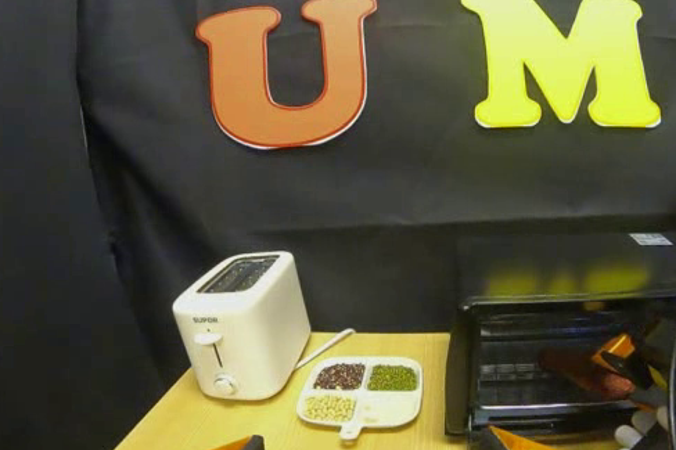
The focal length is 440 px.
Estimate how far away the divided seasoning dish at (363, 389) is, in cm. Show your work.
True size ≈ 15.0 cm
Opposite edges: (299, 398), (420, 398)
Size in the image = 420 - 299 = 121 px
Distance = focal length × true size / size in the image = 440 × 15.0 / 121 = 54.5 cm
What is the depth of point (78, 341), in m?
0.63
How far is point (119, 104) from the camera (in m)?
0.63
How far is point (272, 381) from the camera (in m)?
0.54
